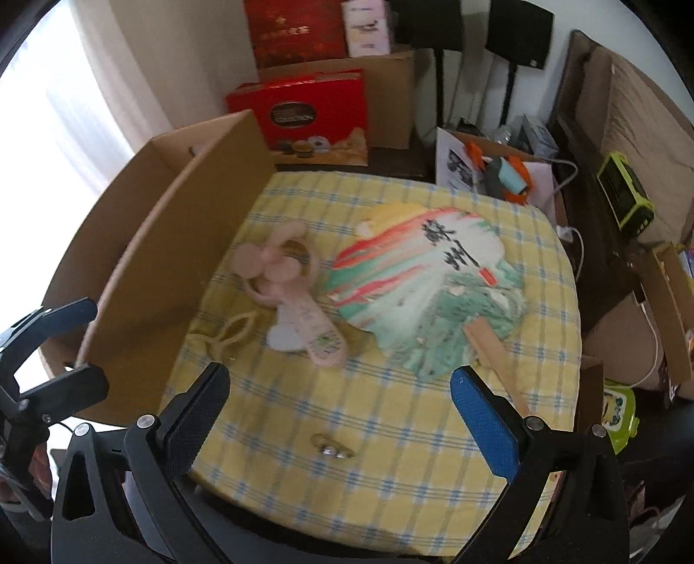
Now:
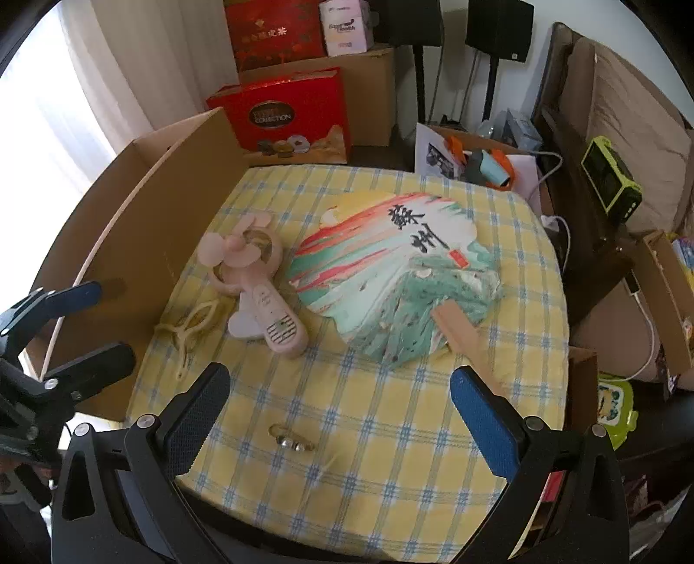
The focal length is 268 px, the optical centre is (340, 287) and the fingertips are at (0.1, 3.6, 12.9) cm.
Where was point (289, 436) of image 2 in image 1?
[330, 444]
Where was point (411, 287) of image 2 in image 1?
[445, 304]
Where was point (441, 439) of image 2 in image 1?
[469, 444]
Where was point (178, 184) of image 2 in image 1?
[209, 190]
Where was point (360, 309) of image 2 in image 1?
[398, 324]
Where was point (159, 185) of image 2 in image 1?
[191, 192]
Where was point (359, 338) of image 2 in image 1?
[398, 352]
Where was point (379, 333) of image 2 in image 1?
[417, 348]
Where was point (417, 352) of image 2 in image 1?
[451, 366]
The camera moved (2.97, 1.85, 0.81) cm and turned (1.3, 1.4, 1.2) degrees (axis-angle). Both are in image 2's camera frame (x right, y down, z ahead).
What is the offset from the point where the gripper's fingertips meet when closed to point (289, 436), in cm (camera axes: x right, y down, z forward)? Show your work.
Match in image 1: (330, 444)
Lens distortion: too large to triangulate
Depth ≈ 18.1 cm
Right of the camera ≈ -3.9 cm
Down from the camera ≈ 11.4 cm
Offset = (right, down, depth) - fingertips = (-3.9, 11.4, 18.1) - (0.1, 3.6, 12.9) = (-4.0, 7.8, 5.2) cm
If I closed now, would that point be between the fingertips? no
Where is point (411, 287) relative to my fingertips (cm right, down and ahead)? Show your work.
Match in image 1: (445, 304)
Lens distortion: too large to triangulate
Depth ≈ 22.3 cm
Right of the camera ≈ 6.1 cm
Down from the camera ≈ 0.0 cm
Offset = (right, down, depth) - fingertips = (6.1, 0.0, 22.3) - (0.1, 3.6, 12.9) = (6.0, -3.6, 9.4) cm
If I closed now, would that point be between the fingertips? no
